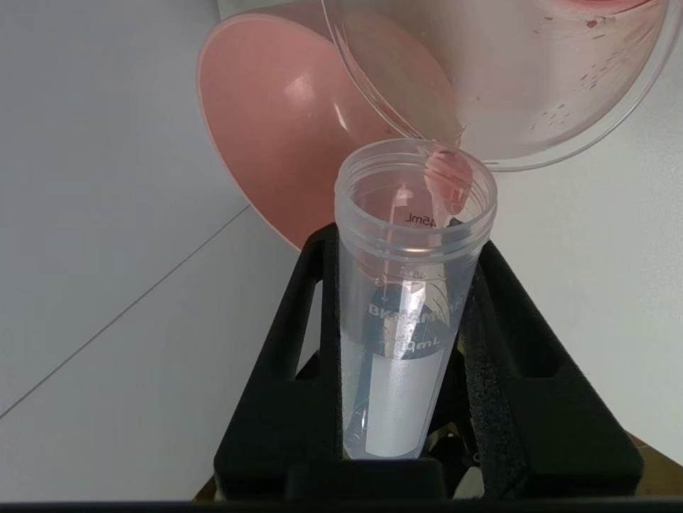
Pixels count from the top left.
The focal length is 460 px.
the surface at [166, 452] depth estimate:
58.0 cm
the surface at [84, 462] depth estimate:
44.6 cm
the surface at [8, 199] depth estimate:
26.2 cm
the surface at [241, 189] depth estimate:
28.7 cm
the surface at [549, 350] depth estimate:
8.0 cm
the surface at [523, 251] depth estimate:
28.3 cm
